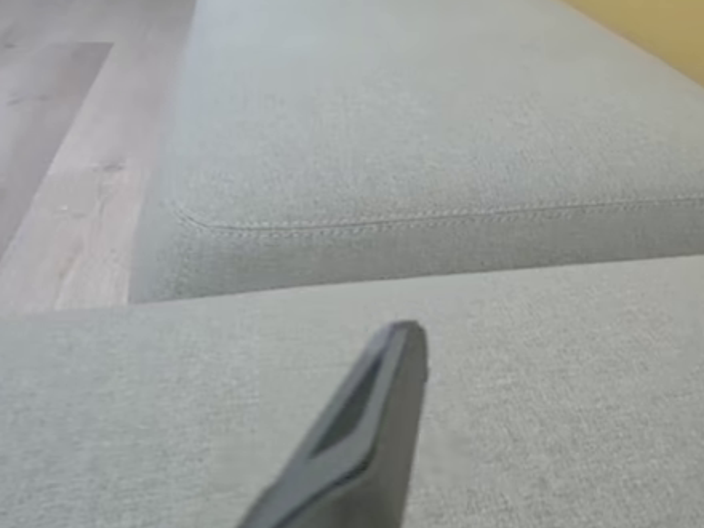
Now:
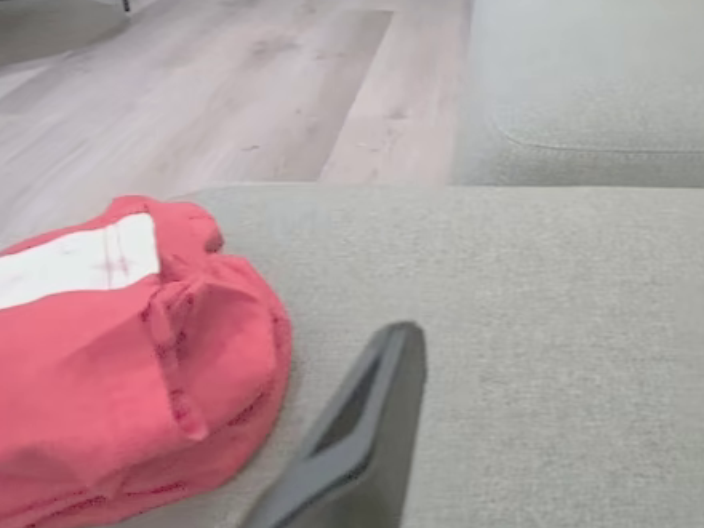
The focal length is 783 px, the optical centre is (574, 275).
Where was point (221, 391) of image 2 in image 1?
out of view
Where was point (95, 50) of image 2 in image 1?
out of view
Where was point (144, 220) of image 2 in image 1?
out of view
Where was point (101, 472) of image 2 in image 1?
out of view
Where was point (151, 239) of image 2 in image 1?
out of view
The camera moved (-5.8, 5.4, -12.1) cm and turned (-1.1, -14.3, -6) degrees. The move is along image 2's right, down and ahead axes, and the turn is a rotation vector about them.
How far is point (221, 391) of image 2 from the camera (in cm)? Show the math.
In image 1: out of view, so can't triangulate
Depth by eye ≈ 27.2 cm
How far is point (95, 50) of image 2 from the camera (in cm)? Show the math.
In image 1: out of view, so can't triangulate
Depth by eye ≈ 190.5 cm
